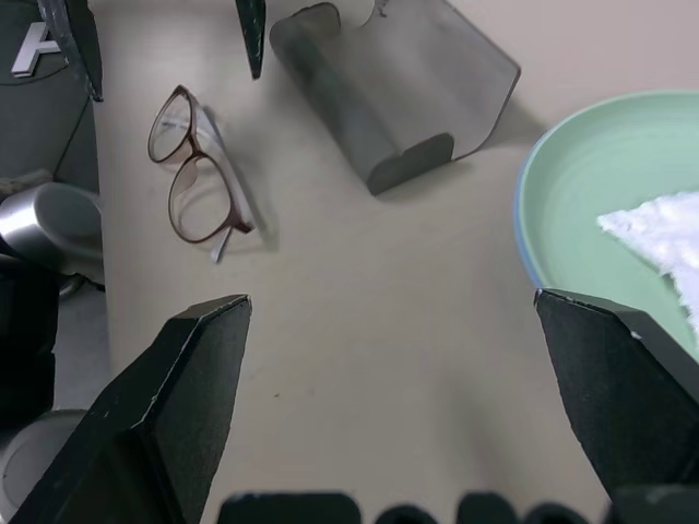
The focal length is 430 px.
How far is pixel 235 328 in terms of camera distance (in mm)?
89

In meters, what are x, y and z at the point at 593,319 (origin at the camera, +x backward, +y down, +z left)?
(-0.076, 0.010, -0.045)

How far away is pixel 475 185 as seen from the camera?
212 millimetres

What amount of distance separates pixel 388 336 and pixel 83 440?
0.13m

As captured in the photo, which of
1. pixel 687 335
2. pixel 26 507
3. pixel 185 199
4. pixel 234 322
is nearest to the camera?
pixel 26 507

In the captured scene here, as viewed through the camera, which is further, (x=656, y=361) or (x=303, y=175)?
(x=303, y=175)

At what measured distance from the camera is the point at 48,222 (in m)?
0.32

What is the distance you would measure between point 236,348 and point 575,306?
6.8 cm

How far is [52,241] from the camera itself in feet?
1.05

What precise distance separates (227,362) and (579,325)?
0.222ft

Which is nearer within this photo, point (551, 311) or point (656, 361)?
point (656, 361)

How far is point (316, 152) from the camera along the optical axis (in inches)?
9.01

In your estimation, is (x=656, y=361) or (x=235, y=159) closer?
(x=656, y=361)

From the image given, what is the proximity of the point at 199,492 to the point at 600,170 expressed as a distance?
0.706 feet

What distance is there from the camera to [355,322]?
7.02 inches

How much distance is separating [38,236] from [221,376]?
0.32 metres

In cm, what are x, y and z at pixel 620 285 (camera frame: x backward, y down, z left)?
(-16.9, 0.9, -11.1)

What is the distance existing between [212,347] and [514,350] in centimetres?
12.2

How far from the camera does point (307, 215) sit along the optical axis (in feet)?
0.69

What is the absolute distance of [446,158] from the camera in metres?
0.21

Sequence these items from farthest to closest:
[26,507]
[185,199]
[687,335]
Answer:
[185,199] → [687,335] → [26,507]

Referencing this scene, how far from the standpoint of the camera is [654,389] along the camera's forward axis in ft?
0.20

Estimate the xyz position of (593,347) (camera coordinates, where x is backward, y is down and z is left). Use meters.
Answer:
(-0.076, 0.015, -0.045)
